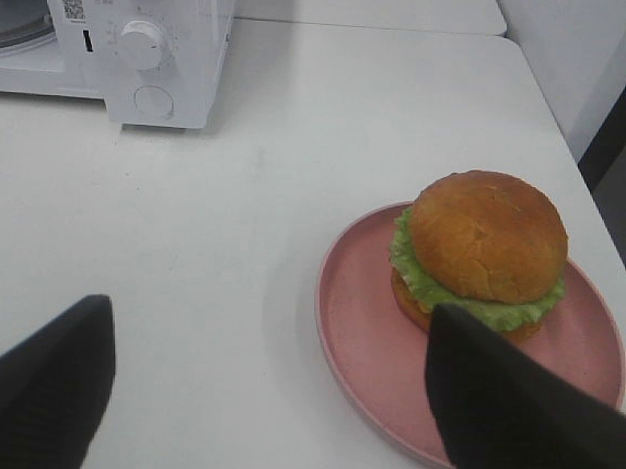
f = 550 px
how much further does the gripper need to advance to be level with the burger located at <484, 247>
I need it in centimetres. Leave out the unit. 19.4
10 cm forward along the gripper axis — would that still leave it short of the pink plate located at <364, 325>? Yes.
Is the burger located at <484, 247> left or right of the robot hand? right
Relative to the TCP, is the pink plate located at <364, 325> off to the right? Yes.
